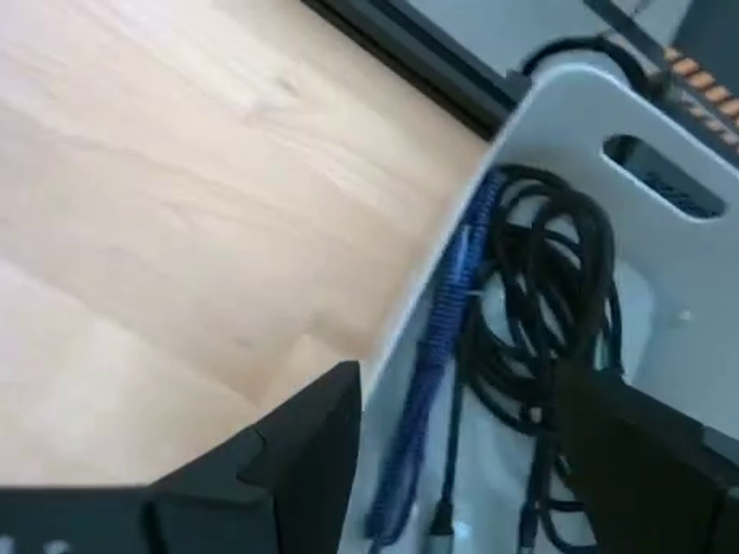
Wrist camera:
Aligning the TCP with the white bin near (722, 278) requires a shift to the right.
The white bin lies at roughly 8.4 inches from the camera.
